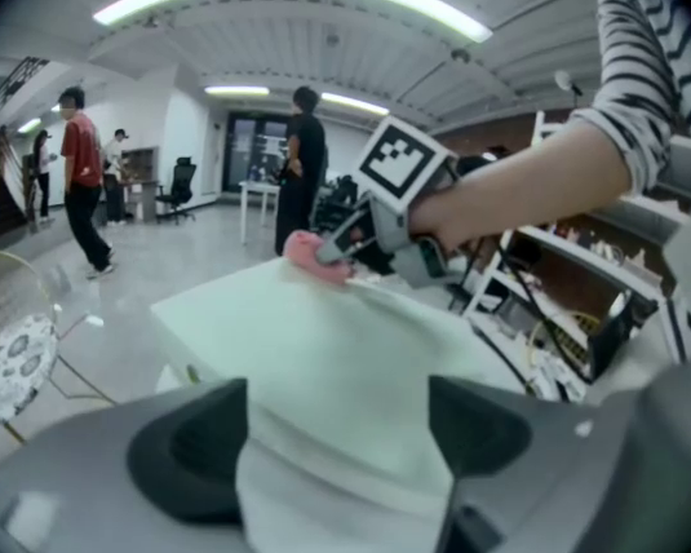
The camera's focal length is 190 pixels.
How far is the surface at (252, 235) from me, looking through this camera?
From where the picture was taken, the surface at (252, 235) is about 262 cm away.
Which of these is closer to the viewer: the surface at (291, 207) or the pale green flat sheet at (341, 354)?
Comparing how far the surface at (291, 207) and the pale green flat sheet at (341, 354) are from the camera, the nearer is the pale green flat sheet at (341, 354).
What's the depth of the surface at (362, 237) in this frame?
In camera coordinates, the surface at (362, 237) has a depth of 21 cm.
